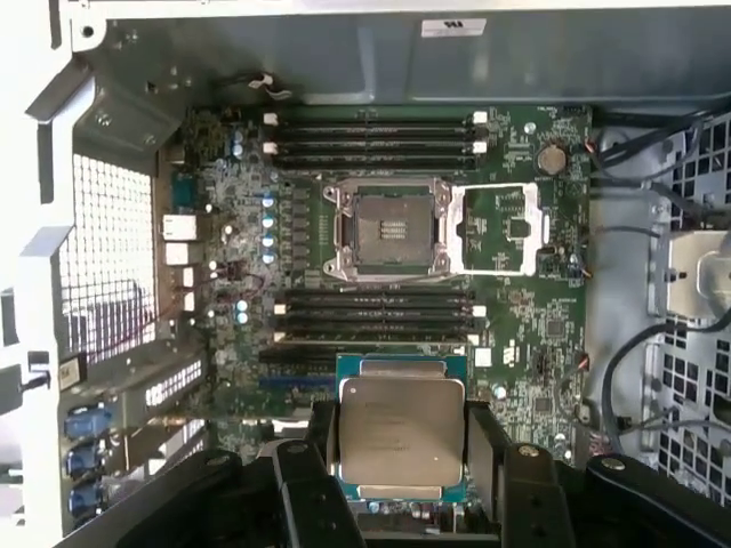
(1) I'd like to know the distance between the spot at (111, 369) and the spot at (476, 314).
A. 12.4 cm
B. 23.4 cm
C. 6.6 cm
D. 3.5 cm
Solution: B.
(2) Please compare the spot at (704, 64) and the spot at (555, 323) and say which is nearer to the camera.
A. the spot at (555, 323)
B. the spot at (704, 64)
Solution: B.
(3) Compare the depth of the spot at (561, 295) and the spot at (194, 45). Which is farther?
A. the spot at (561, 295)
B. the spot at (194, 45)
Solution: A.
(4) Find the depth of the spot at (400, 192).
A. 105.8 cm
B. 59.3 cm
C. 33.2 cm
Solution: C.
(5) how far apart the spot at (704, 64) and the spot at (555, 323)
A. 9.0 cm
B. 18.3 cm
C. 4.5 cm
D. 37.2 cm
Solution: B.
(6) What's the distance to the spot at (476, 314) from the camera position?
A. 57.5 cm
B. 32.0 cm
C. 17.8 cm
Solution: B.
